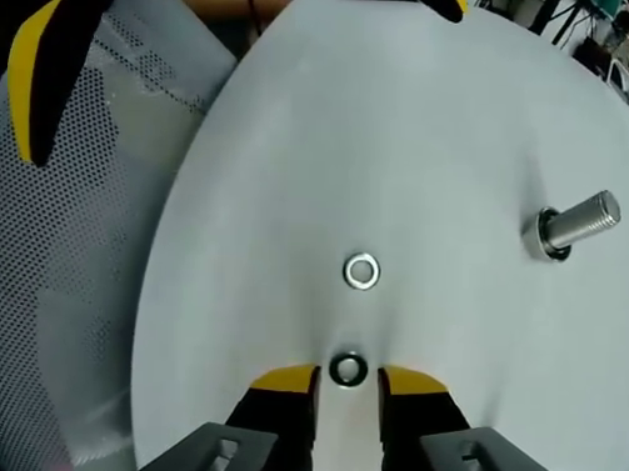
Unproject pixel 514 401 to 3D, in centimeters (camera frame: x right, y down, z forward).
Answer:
(11.6, 9.7, 9.9)

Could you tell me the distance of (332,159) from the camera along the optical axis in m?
0.152

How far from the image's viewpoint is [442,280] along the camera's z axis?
0.126 m

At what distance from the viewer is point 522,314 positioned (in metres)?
0.115

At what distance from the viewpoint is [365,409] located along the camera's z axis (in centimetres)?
11.0

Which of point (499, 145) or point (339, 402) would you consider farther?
point (499, 145)

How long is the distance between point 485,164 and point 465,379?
0.134 metres

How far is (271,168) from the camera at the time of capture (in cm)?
15.4

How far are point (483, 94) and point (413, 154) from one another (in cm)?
10.4

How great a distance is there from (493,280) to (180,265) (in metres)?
0.180

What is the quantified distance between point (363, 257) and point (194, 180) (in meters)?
0.116

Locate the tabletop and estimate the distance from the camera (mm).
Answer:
[454, 111], 158 mm

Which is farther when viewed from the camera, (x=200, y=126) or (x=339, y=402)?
(x=200, y=126)

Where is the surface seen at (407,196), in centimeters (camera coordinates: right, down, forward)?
(5.1, -2.2, 14.1)

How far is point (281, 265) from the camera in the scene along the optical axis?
0.136 m

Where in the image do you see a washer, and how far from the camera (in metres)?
(347, 370), 0.117 metres

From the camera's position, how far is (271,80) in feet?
0.586

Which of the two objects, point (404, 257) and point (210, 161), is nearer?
point (404, 257)

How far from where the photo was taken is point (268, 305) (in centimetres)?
13.0
